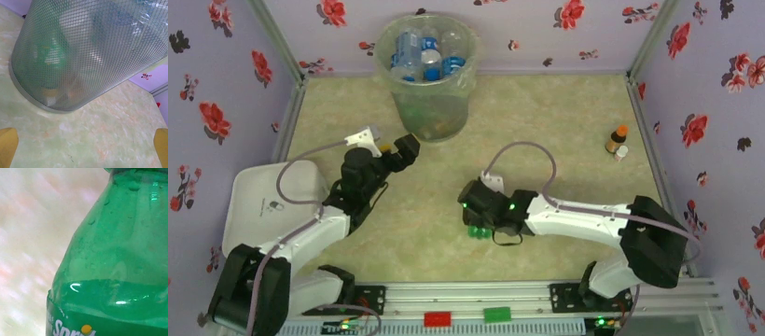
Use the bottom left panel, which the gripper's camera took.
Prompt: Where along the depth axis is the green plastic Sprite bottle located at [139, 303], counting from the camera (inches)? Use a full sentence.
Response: The distance from the camera to the green plastic Sprite bottle located at [139, 303] is 2.1 in.

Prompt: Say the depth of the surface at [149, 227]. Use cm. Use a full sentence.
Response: The camera sees the surface at [149, 227] at a depth of 6.3 cm.

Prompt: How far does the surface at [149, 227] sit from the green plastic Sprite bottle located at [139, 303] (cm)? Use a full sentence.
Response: A straight line from the green plastic Sprite bottle located at [139, 303] to the surface at [149, 227] would be 2.4 cm long.

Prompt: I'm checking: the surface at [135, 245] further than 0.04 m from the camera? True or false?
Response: True.

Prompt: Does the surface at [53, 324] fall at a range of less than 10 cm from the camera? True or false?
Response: True.

